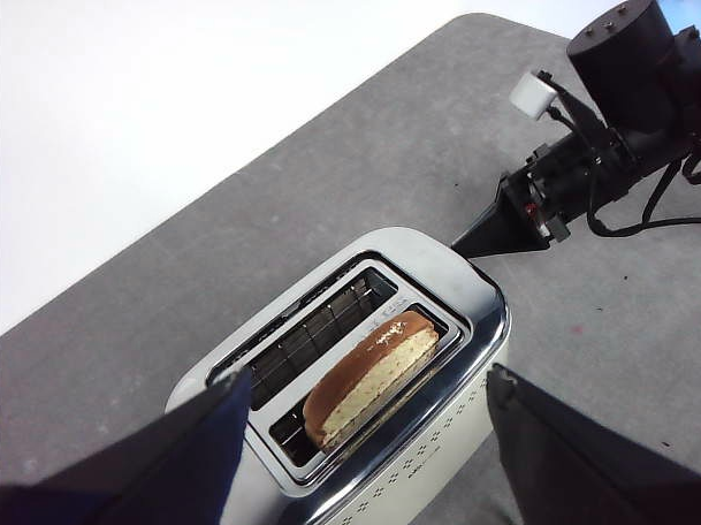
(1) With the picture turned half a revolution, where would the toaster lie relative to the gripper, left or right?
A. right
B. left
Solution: A.
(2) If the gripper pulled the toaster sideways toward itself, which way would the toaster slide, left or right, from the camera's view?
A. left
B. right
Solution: B.
